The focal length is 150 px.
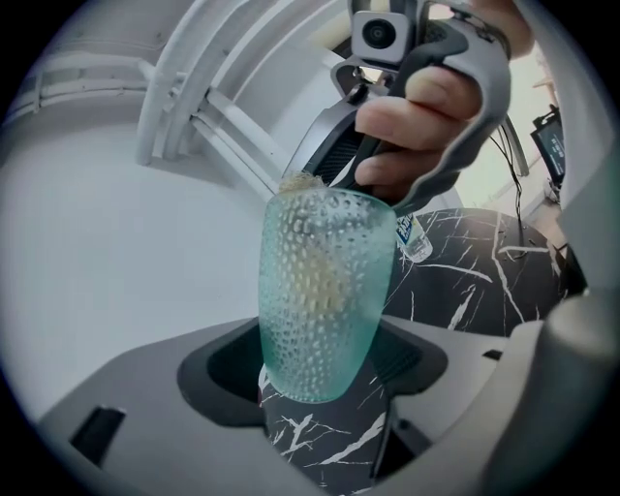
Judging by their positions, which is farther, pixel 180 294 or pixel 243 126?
pixel 243 126

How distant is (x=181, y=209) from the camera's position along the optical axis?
64.2 centimetres

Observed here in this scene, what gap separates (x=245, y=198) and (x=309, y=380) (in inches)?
46.27

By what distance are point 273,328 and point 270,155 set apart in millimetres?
757

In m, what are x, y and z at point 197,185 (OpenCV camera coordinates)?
(-0.752, -0.405, 0.783)

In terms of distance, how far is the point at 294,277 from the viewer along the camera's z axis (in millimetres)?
56

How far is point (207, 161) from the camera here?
939 mm

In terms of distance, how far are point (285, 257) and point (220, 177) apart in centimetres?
125.1

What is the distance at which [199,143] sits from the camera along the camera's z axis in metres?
0.832

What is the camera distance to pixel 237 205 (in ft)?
3.141

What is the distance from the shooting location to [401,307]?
0.268 metres

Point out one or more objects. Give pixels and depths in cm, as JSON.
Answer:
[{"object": "tan sponge", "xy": [316, 277], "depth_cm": 5.4}]

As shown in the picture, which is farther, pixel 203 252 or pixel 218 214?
pixel 218 214

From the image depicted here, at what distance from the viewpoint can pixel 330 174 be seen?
0.097 meters

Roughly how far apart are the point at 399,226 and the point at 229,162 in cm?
88.8

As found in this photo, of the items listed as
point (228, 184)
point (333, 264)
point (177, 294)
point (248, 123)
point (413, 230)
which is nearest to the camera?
point (333, 264)

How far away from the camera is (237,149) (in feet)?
2.167

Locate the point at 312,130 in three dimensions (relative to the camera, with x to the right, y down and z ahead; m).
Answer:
(0.001, -0.075, 0.079)
